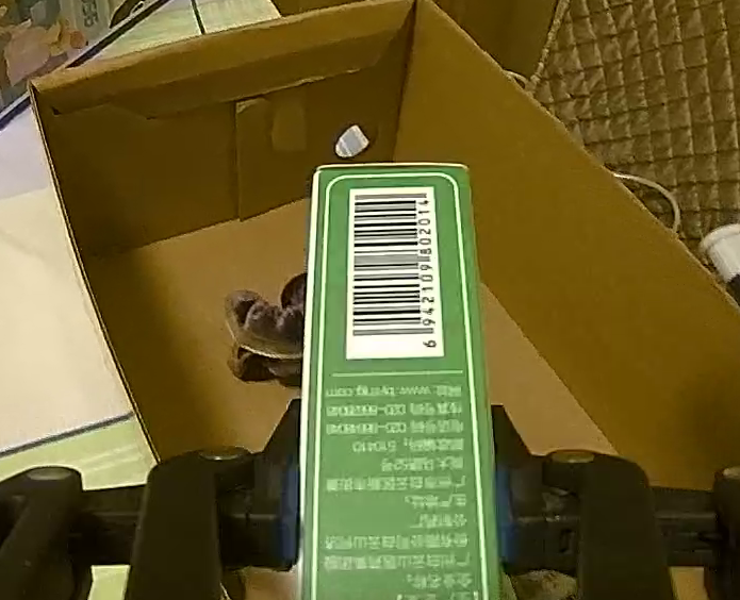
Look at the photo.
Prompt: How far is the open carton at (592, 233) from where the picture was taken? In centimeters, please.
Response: Depth: 35.5 cm.

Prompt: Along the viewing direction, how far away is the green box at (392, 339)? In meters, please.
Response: Depth: 0.131 m.

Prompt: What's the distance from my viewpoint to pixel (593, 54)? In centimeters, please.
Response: Maybe 84.9 cm.

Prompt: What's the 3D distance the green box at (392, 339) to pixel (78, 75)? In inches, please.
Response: The distance is about 10.9 in.

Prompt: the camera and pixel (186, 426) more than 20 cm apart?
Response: Yes.

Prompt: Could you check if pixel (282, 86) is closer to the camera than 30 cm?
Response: No.

